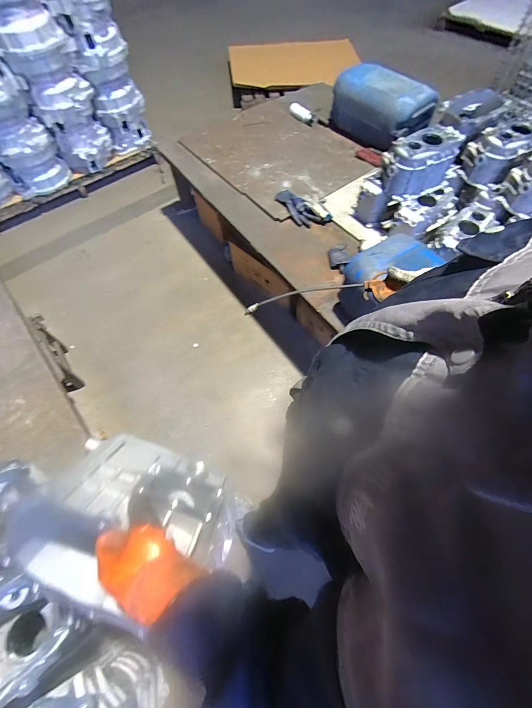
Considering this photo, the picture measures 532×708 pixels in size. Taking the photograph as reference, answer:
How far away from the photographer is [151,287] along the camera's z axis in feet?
5.644

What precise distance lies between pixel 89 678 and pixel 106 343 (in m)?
1.278

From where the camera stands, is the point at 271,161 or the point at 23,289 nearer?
the point at 271,161

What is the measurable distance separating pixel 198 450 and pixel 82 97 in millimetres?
1951

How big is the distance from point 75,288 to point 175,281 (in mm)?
518

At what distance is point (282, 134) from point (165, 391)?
137.5cm

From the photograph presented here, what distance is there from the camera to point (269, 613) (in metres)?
0.301

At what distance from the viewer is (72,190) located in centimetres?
192.0

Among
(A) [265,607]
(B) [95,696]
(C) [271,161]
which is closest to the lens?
(A) [265,607]

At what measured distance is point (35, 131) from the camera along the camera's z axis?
5.439 ft

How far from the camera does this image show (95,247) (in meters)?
1.782

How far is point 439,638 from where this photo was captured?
103 millimetres

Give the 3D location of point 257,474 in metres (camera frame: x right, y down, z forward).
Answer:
(-0.035, 0.491, 1.311)

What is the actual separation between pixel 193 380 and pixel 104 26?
177.2 centimetres

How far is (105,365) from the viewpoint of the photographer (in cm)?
151.0

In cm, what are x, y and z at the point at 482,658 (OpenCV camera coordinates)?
(6.4, 9.0, 9.4)

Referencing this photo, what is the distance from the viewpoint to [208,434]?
1.344 meters

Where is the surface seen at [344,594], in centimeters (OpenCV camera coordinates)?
(4.3, 13.0, 17.4)

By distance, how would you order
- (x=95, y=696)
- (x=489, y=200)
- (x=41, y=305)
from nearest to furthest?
(x=95, y=696), (x=489, y=200), (x=41, y=305)

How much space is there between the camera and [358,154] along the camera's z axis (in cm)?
138.4

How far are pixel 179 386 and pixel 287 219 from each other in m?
0.889

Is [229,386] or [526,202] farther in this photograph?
[229,386]

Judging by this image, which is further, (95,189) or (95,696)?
(95,189)
